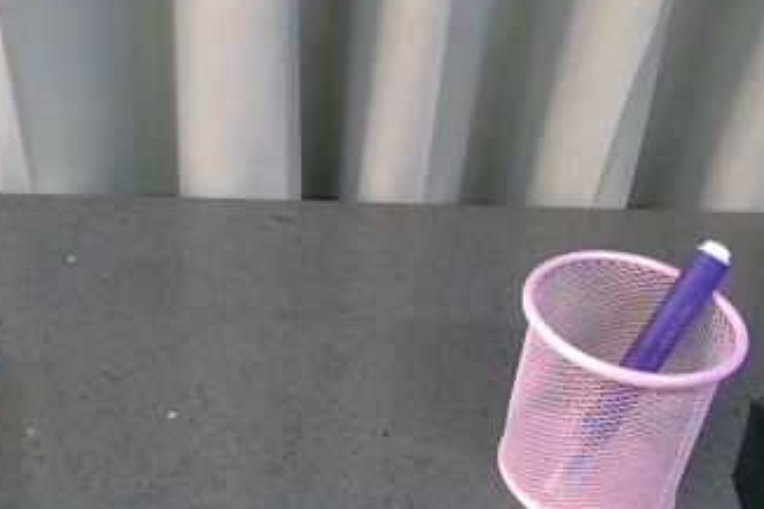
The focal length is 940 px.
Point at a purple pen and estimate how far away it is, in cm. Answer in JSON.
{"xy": [709, 265], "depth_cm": 38.5}
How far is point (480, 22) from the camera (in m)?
0.614
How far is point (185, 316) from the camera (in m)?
0.544
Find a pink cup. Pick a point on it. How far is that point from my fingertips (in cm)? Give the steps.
Where the fingertips would meet: pixel (345, 441), depth ≈ 10.2 cm
Pink cup: pixel (599, 435), depth ≈ 37.7 cm
Forward = object depth - fingertip depth = 37.7 - 10.2 = 27.5 cm
Right of the fingertips ≈ 12.7 cm
Down from the fingertips ≈ 5.6 cm
Straight-line distance = √(forward² + right² + down²) = √(27.5² + 12.7² + 5.6²) = 30.8 cm
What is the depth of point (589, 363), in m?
0.360
